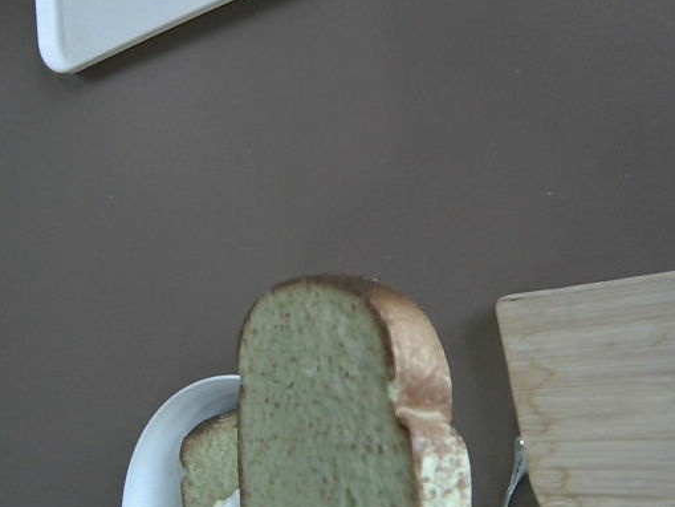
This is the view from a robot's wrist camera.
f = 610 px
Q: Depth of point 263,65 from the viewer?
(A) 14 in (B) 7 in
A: (A) 14 in
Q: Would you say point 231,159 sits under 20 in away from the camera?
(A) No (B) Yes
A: (B) Yes
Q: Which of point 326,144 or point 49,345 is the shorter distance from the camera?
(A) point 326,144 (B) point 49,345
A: (A) point 326,144
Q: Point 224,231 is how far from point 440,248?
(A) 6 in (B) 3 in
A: (A) 6 in
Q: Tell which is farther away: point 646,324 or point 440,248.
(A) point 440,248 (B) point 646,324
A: (A) point 440,248
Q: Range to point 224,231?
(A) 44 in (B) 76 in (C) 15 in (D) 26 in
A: (C) 15 in
